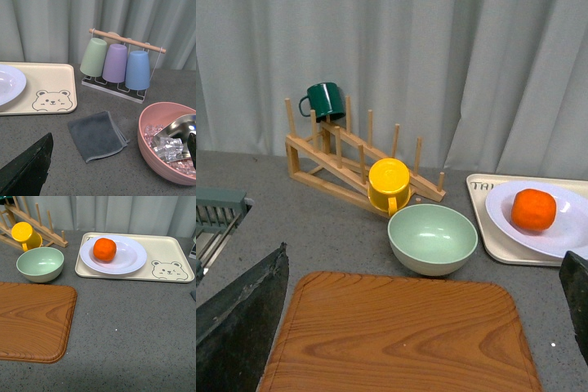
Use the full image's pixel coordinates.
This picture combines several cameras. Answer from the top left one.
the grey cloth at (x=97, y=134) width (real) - 12.3 centimetres
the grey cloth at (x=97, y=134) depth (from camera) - 41.9 centimetres
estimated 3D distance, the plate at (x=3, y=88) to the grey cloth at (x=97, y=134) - 34.0 centimetres
